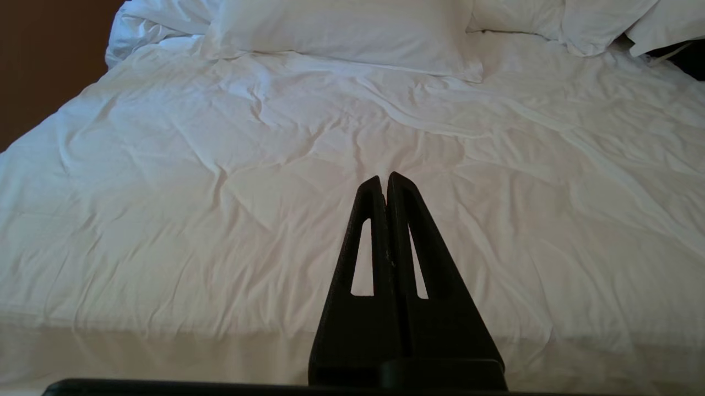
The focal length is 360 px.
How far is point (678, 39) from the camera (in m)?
0.82
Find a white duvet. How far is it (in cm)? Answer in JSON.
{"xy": [179, 183], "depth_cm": 62.9}
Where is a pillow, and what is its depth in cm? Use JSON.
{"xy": [400, 33], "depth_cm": 92.8}
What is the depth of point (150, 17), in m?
1.14
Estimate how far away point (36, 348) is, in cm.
51.7
